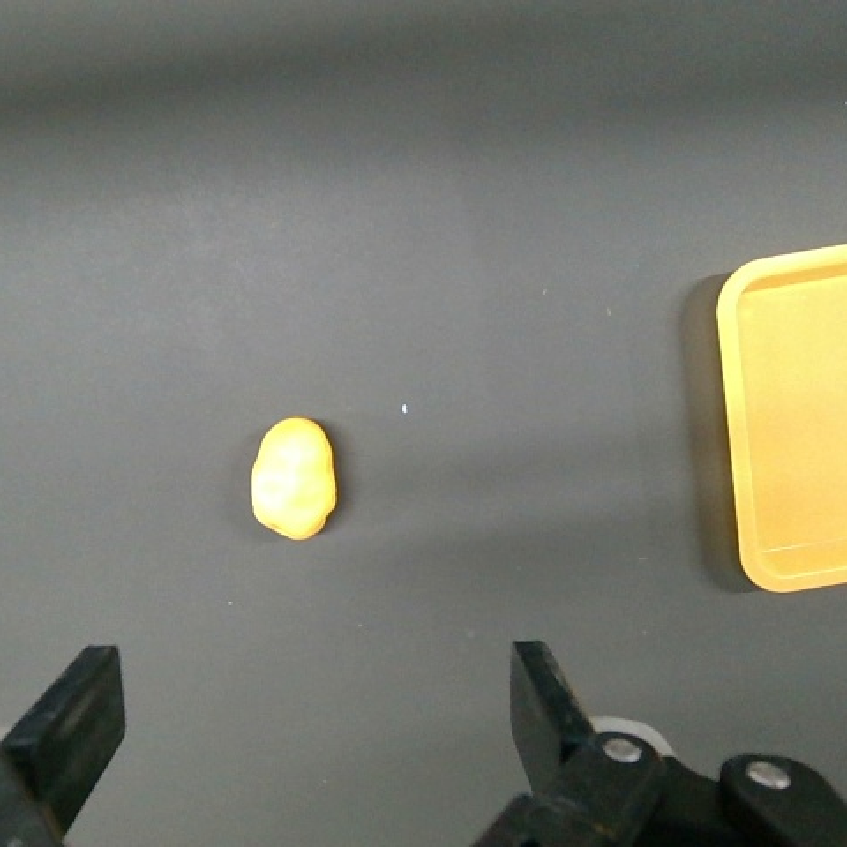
**Question:** what's the real distance the tray at 833,424 to the potato at 293,477
I need it in inches. Format: JSON
**Answer:** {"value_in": 17.0}

**Question:** the potato at 293,477, width
I need it in inches. Format: JSON
**Answer:** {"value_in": 2.6}

